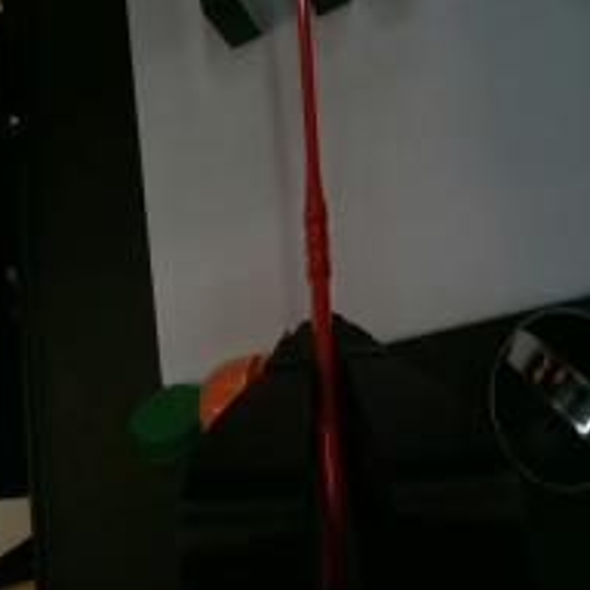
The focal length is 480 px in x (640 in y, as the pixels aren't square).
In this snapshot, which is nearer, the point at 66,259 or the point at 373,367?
the point at 373,367

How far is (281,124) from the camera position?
0.28 meters

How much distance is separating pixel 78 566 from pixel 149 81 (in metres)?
0.24

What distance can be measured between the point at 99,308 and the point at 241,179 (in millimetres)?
119

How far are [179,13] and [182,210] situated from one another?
3.80 inches

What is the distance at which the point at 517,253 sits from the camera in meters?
0.22

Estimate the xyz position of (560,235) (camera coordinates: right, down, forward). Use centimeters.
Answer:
(12.2, -2.1, 21.8)

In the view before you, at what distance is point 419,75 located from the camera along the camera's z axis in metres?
0.25

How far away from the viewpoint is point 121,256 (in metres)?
0.31

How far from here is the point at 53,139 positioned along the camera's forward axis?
13.50 inches

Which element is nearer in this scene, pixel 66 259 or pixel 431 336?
pixel 431 336

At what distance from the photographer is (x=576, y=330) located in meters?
0.22

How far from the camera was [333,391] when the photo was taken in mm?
108

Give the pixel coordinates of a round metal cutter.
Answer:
[560, 401]

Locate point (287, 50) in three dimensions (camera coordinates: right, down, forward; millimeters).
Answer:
(-4, -106, 277)

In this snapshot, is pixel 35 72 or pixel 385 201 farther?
pixel 35 72

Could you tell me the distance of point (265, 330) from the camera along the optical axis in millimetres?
275

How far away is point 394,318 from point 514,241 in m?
0.06
